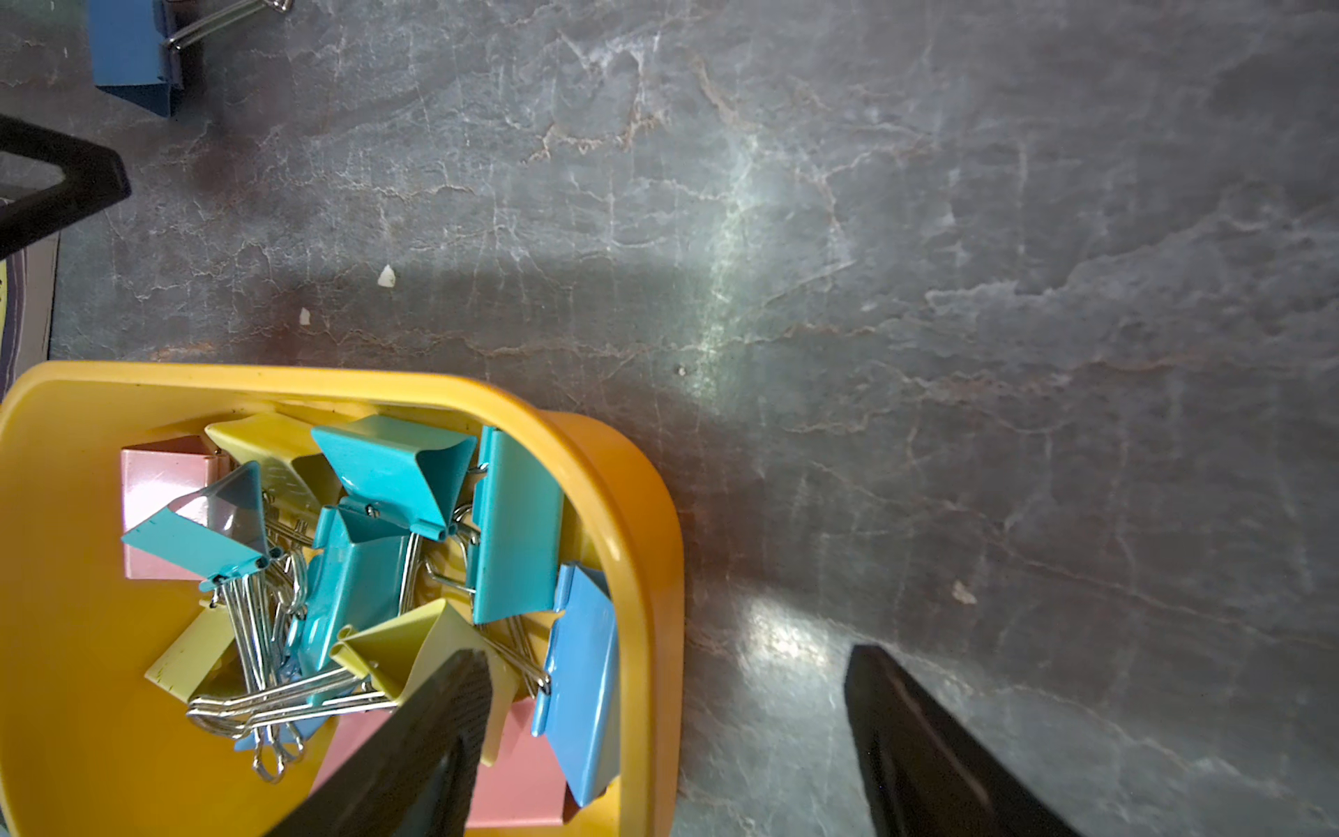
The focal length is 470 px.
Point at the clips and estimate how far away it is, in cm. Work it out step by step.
Pixel: (390, 471)
Edge pixels: (320, 449), (460, 490)
Apparent size = sqrt((460 - 320)^2 + (490 - 449)^2) = 146 px
Actual size ≈ 5.0 cm
Distance = focal length * actual size / apparent size = 470 * 5.0 / 146 = 16.1 cm
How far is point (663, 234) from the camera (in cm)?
14.9
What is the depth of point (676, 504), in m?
0.15
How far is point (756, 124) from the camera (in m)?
0.14
